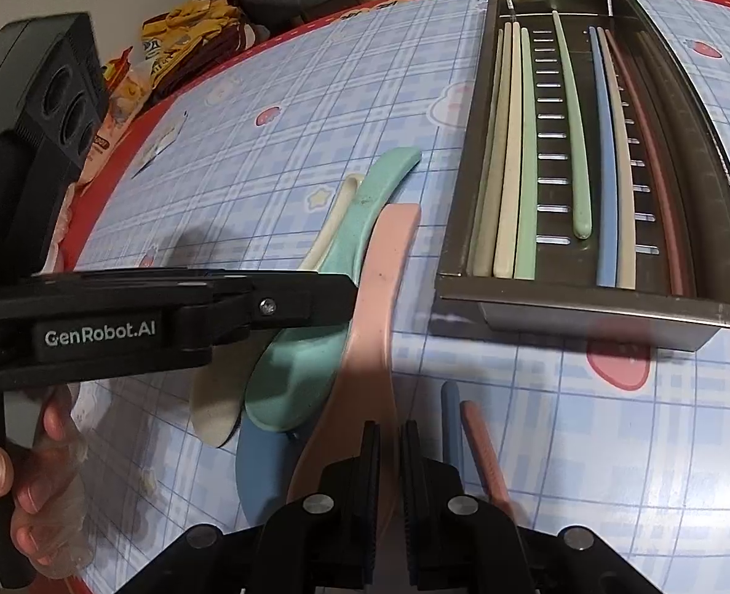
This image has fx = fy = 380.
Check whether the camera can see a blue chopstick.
yes
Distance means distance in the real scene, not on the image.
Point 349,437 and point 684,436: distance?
11.6 centimeters
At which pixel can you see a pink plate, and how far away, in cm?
pink plate not found
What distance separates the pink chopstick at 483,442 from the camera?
11.4 centimeters
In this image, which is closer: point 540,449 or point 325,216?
point 540,449
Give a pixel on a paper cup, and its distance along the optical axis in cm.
no paper cup in this image
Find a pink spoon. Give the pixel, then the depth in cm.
384,288, 14.1 centimeters
